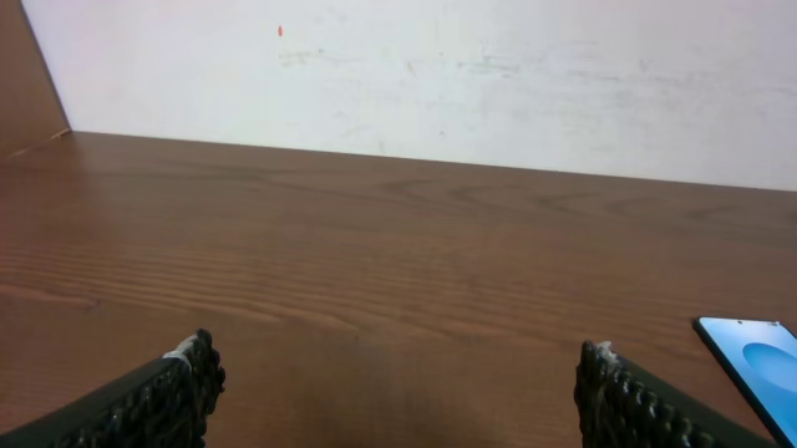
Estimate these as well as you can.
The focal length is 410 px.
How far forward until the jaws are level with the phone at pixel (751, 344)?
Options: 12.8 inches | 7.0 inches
7.0 inches
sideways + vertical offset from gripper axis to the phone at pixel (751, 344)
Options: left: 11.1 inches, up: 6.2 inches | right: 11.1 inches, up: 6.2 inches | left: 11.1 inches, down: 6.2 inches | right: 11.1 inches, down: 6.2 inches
right: 11.1 inches, down: 6.2 inches
